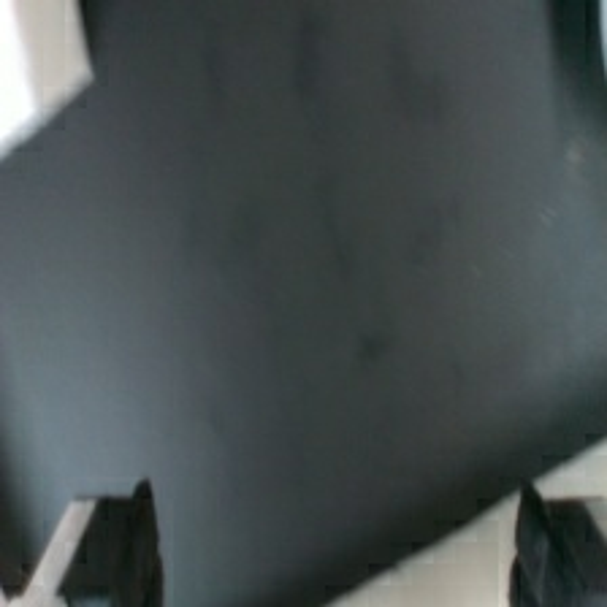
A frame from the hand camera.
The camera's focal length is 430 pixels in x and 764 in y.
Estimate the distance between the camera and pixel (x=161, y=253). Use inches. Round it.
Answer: 6 in
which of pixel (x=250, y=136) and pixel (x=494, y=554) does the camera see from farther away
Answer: Pixel (x=494, y=554)
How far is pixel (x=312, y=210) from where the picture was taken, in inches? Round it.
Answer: 6 in
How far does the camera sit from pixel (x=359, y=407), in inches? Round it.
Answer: 7 in
